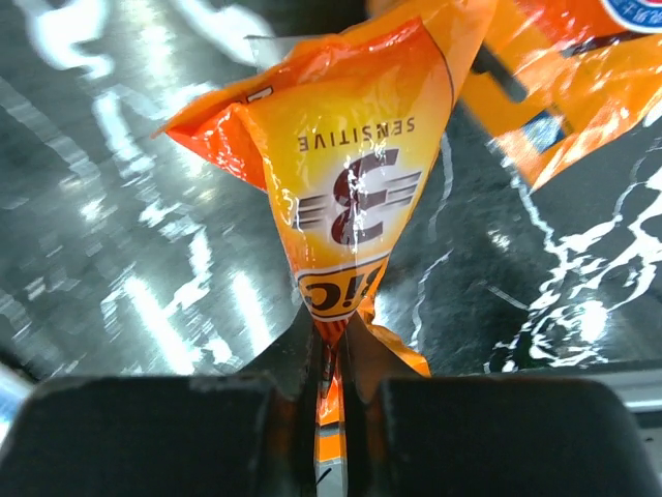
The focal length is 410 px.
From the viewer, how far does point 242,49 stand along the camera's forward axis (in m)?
0.112

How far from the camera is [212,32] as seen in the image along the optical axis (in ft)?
0.357

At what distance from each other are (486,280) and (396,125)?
11.4 cm

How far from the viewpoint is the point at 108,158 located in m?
0.131

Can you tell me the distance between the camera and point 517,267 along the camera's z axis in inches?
6.57

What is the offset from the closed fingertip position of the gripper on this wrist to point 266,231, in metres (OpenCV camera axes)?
(-0.024, -0.027, 0.002)

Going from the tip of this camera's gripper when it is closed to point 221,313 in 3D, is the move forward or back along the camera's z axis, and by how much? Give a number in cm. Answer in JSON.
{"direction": "forward", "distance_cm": 2.8}

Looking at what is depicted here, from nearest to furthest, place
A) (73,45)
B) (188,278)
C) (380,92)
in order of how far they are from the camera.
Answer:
(380,92) → (73,45) → (188,278)

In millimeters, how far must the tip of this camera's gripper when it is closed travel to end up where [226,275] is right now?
46

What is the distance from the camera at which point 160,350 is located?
7.60 inches

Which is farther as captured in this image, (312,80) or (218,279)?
(218,279)

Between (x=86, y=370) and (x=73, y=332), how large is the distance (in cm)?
2.9

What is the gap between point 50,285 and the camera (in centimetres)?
16.4

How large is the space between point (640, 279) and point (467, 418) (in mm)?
187

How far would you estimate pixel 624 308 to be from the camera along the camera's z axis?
18.5 cm

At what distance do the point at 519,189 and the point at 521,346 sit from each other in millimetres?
93

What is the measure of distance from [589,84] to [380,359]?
7.7 cm

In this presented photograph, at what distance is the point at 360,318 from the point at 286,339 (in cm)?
2.5

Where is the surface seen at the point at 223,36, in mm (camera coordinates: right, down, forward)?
(-30, -59, 109)

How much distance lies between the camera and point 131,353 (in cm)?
19.3

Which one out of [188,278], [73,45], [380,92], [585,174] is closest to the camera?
[380,92]

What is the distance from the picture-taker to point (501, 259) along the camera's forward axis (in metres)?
0.164

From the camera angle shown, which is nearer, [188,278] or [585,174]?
[585,174]

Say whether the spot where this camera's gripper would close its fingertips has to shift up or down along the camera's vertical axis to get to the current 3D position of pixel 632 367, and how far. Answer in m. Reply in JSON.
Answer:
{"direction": "down", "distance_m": 0.042}

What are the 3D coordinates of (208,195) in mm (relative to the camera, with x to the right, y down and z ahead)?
(-44, -20, 140)

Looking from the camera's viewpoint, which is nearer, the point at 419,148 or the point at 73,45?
the point at 419,148

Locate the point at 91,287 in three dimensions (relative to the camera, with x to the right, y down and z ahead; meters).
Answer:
(-0.100, 0.014, 0.166)
